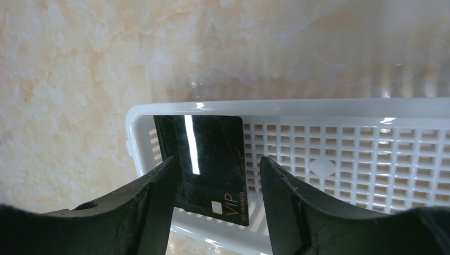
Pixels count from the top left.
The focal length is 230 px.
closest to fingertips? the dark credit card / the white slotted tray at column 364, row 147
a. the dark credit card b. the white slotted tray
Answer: a. the dark credit card
